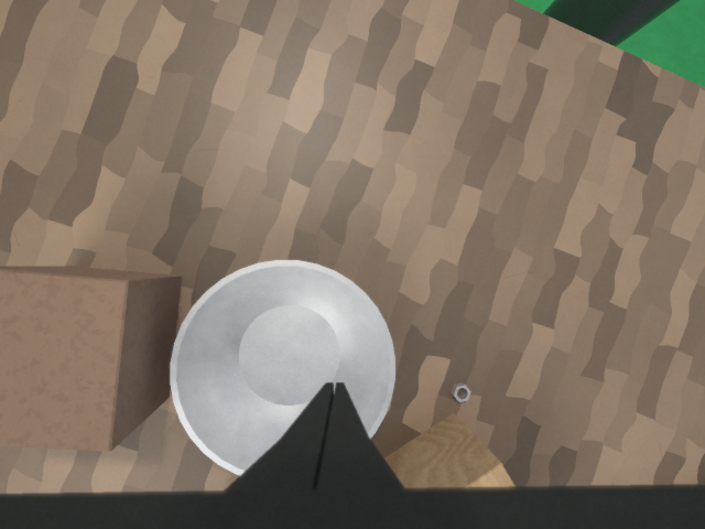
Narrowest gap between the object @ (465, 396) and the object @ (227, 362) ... 5.4 cm
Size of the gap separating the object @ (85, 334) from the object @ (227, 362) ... 1.1 cm
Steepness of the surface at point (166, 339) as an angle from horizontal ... 90 deg
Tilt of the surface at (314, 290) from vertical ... 41 deg
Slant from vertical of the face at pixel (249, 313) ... 53 deg
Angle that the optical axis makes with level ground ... 84 deg
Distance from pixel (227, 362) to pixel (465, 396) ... 14.4 cm
